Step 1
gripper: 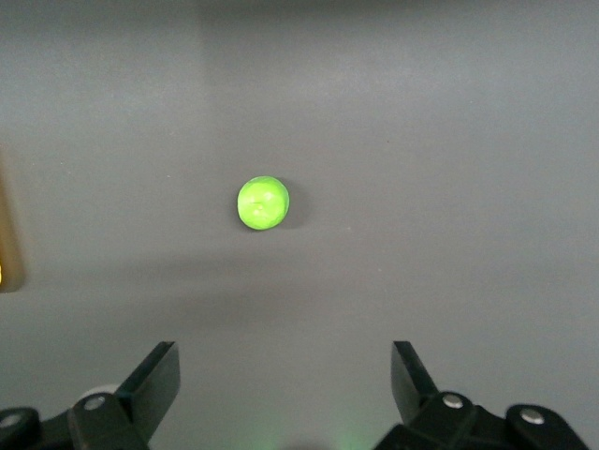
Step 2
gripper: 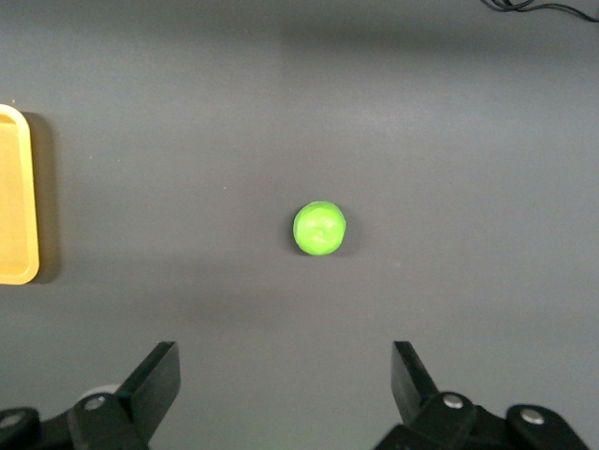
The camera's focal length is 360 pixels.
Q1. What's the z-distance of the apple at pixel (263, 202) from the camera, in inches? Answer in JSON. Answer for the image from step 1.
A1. {"estimate_in": 19.7}

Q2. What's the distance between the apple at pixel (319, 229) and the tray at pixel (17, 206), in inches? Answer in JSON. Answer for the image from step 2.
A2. {"estimate_in": 18.5}

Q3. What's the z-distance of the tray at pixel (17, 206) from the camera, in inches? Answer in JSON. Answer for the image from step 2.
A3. {"estimate_in": 21.9}

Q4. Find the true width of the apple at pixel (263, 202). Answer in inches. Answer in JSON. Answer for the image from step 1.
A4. {"estimate_in": 2.9}

